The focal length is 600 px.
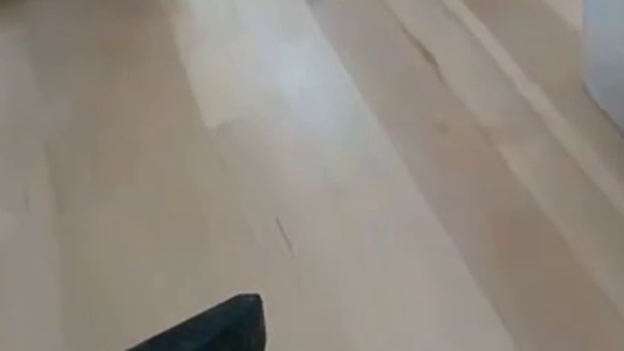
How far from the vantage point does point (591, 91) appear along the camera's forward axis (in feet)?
1.03

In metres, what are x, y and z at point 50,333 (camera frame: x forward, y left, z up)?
(0.314, 0.126, -0.078)

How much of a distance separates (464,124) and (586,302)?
12.5cm

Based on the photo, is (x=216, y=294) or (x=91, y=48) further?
(x=91, y=48)

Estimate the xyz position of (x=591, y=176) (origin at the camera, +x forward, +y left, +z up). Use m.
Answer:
(0.286, -0.143, 0.000)

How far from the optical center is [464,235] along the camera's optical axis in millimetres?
285

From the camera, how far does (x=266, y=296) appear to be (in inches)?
11.56

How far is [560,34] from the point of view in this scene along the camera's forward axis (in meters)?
0.36

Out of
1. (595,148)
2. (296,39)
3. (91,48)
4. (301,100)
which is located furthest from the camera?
(91,48)

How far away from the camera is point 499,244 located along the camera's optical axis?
276 millimetres

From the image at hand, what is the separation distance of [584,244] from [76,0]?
0.43 meters

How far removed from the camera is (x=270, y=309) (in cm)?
28.9

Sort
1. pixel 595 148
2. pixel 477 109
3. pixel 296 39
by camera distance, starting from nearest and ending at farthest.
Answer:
1. pixel 595 148
2. pixel 477 109
3. pixel 296 39

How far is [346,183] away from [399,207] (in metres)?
0.04

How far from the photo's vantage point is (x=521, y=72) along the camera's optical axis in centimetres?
34.5

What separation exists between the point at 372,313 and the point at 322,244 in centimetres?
4.9

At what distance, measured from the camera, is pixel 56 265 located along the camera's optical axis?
34.3cm

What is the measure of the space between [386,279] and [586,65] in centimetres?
16.3

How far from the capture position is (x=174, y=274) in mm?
318

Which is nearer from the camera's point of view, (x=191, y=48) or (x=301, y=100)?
(x=301, y=100)

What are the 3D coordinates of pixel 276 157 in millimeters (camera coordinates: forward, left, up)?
(352, 19, 9)

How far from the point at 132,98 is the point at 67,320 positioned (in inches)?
6.25

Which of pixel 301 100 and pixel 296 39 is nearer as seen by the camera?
pixel 301 100
